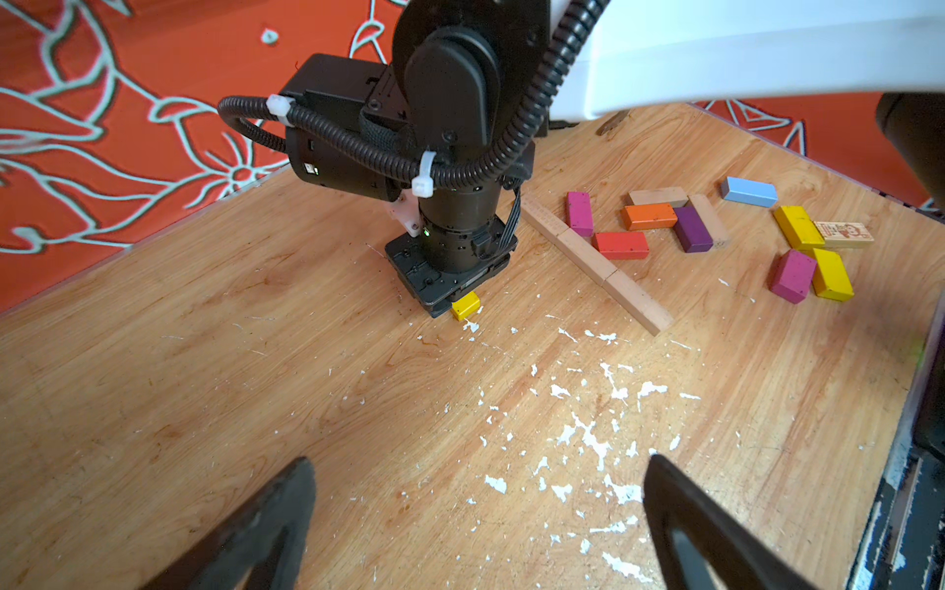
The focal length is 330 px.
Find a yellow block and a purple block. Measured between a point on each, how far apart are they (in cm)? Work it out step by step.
Yellow block: pixel (832, 281), depth ~ 37.3 cm
Purple block: pixel (690, 230), depth ~ 41.2 cm
Gap across the image ~ 14.8 cm
Depth gap = 41.2 - 37.3 = 3.9 cm
Total distance = sqrt(gap across the image**2 + depth gap**2) = sqrt(14.8**2 + 3.9**2) = 15.3 cm
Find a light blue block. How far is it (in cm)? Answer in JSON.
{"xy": [743, 191], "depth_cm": 44.6}
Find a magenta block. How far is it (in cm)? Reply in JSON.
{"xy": [795, 267], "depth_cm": 38.3}
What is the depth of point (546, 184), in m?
0.47
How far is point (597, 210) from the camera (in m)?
0.45
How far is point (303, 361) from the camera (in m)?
0.34
